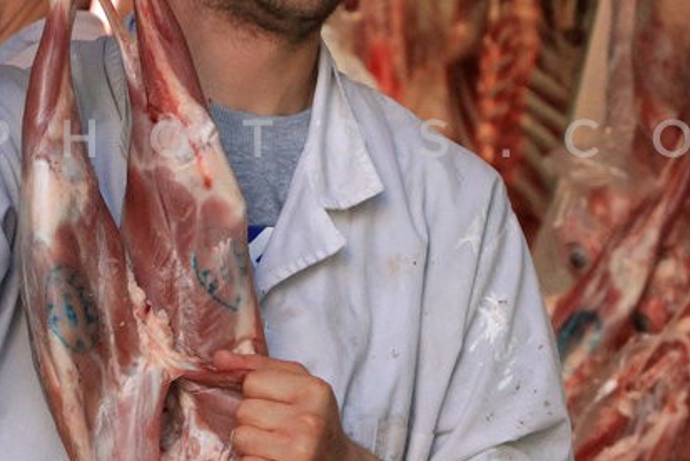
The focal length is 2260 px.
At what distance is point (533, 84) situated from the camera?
492 cm

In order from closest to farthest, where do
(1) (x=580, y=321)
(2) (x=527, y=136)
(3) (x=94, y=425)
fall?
(3) (x=94, y=425), (1) (x=580, y=321), (2) (x=527, y=136)

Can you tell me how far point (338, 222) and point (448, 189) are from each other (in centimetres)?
15

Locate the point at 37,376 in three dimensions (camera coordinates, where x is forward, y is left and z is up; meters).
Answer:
(2.28, 0.31, -0.15)

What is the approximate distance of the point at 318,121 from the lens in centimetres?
243

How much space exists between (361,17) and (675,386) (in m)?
1.13

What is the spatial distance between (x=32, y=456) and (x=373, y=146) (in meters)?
0.50

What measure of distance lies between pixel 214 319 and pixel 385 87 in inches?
92.5

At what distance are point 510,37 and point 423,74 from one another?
0.36m

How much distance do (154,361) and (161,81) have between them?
279 millimetres

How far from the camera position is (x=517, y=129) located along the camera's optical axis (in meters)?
4.84

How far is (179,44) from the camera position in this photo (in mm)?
2272

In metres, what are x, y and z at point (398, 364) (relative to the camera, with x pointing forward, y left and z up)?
(2.35, -0.06, -0.14)

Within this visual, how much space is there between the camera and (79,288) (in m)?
2.20

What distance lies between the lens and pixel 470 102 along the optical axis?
193 inches

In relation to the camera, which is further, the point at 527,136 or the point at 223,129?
the point at 527,136

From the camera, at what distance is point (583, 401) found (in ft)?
12.7

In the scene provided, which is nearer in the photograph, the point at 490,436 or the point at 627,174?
the point at 490,436

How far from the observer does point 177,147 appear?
222 cm

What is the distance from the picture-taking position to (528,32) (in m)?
5.00

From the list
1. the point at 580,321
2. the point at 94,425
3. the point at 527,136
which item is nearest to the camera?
the point at 94,425

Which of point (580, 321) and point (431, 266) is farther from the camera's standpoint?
point (580, 321)

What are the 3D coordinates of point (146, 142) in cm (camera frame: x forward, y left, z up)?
(224, 20, 9)
